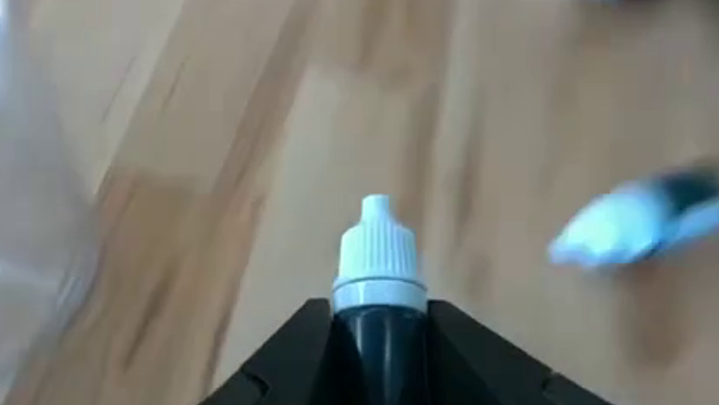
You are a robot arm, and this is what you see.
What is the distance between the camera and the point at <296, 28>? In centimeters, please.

18.3 cm

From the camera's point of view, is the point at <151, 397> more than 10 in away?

Nope

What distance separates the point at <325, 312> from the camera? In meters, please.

0.097 m

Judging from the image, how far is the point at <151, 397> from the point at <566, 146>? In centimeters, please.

13.6 cm

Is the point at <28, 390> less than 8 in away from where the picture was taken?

Yep

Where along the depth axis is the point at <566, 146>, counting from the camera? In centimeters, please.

17.4 cm

